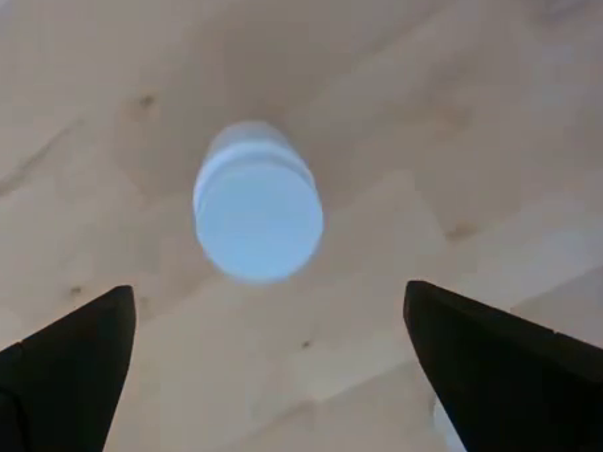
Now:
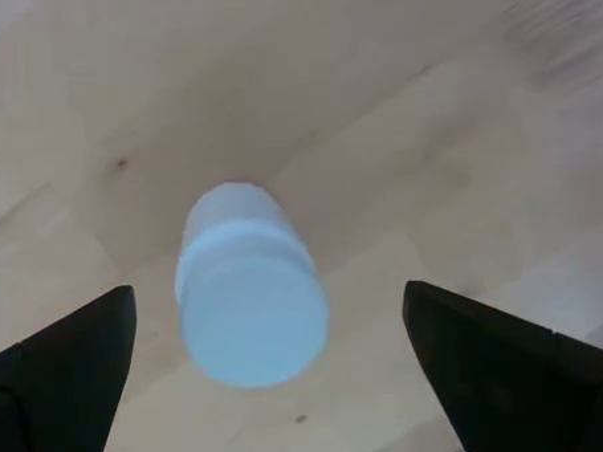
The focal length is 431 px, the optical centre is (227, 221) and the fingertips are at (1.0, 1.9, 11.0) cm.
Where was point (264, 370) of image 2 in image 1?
[264, 265]
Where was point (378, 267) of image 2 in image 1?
[380, 207]
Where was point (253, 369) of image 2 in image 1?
[255, 263]
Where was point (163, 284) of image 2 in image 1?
[184, 211]
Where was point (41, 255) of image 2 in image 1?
[75, 186]
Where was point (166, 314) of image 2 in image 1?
[187, 236]
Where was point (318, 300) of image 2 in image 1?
[312, 207]
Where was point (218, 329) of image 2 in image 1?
[226, 226]
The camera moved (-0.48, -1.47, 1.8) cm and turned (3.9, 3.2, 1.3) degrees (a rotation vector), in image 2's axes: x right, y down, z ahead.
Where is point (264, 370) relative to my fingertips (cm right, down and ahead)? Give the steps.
Same point in image 1: (264, 265)
Lens distortion: small
Corrected for the turn = (264, 265) rotated by (-3.9, -3.2, -1.3) degrees = (241, 294)
Disparity in y = 294 - 370 = -76 px
Pixels from centre = 294 - 221 = 73 px
Depth = (focal length · move down - pixels from centre · move ahead) / disparity = (431 · (-1.47) - 73 · 1.8) / (-76) = (-633.57 - 131.4) / (-76) = -764.97 / (-76) = 10.1 cm
Right of the camera = (x - centre x) · depth / focal length = (264 - 227) · 10.1 / 431 = 0.9 cm
Down from the camera = (y - centre y) · depth / focal length = (370 - 221) · 10.1 / 431 = 3.5 cm
Offset = (right, down, depth) - fingertips = (0.9, 3.5, 10.1) - (1.0, 1.9, 11.0) = (-0.1, 1.6, -0.9) cm
Is that point where the fingertips would close? maybe
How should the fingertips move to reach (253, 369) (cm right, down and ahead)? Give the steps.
Same point in image 1: (255, 263)
Lens distortion: small
Corrected for the turn = (255, 263) rotated by (-3.9, -3.2, -1.3) degrees = (232, 292)
Disparity in y = 292 - 369 = -77 px
Pixels from centre = 292 - 221 = 71 px
Depth = (focal length · move down - pixels from centre · move ahead) / disparity = (431 · (-1.47) - 71 · 1.8) / (-77) = (-633.57 - 127.8) / (-77) = -761.37 / (-77) = 9.9 cm
Right of the camera = (x - centre x) · depth / focal length = (253 - 227) · 9.9 / 431 = 0.6 cm
Down from the camera = (y - centre y) · depth / focal length = (369 - 221) · 9.9 / 431 = 3.4 cm
Offset = (right, down, depth) - fingertips = (0.6, 3.4, 9.9) - (1.0, 1.9, 11.0) = (-0.4, 1.5, -1.1) cm
Is that point where the fingertips would close? maybe
